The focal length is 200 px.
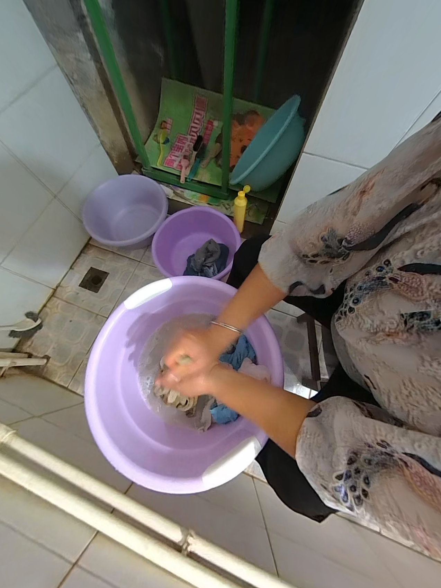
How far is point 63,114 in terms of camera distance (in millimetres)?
730

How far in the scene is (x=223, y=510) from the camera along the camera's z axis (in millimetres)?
484

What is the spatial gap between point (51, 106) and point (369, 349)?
1151 millimetres

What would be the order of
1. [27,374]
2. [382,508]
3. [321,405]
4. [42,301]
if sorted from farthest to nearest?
[42,301], [27,374], [321,405], [382,508]

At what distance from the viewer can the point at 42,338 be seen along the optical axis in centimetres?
83.7

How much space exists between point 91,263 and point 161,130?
2.651 ft

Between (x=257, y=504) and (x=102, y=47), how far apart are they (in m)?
1.472

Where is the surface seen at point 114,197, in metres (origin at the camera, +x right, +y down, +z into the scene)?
(-0.488, -0.444, 0.901)

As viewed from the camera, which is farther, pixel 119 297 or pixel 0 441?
pixel 119 297

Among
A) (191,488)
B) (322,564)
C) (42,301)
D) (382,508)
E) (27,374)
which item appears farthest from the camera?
(42,301)

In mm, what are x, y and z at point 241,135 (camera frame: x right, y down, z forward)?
(108, -830, 1032)

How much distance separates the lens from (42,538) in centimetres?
28.1

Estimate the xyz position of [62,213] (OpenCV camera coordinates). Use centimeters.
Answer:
(-66.6, -33.8, 83.0)

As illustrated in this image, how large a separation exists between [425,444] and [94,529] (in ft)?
1.564

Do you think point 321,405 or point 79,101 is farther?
point 79,101

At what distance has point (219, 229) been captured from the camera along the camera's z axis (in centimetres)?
93.6

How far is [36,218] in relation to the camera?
76.0 cm

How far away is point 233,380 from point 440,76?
0.586m

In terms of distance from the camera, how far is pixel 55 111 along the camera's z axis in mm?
705

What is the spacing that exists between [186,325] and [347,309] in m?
0.414

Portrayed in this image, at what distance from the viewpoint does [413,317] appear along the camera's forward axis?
0.216 metres

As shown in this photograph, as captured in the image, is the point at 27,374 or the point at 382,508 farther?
the point at 27,374

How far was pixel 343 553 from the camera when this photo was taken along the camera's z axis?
0.465 metres
